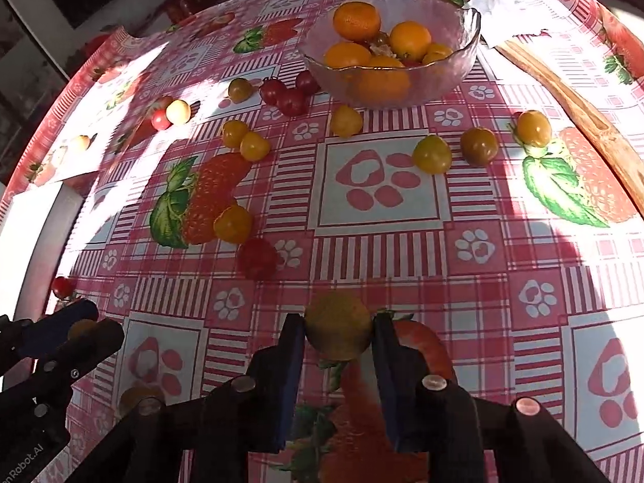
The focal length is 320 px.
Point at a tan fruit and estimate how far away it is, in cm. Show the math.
Pixel: (337, 319)
Edges: (305, 325), (371, 325)
Apparent size = 371 - 305 = 66 px
Actual size: about 2.4 cm
Distance = focal length * actual size / apparent size = 320 * 2.4 / 66 = 11.6 cm
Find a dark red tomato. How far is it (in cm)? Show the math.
Pixel: (256, 256)
Edges: (257, 237), (257, 280)
Apparent size = 280 - 237 = 43 px
Actual size: about 2.1 cm
Distance = focal length * actual size / apparent size = 320 * 2.1 / 43 = 15.6 cm
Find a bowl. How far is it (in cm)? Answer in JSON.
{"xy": [457, 28], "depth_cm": 19.1}
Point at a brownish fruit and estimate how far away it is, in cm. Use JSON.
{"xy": [479, 147], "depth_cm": 14.9}
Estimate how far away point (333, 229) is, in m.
0.168
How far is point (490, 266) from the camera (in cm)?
13.8
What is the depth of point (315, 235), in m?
0.169
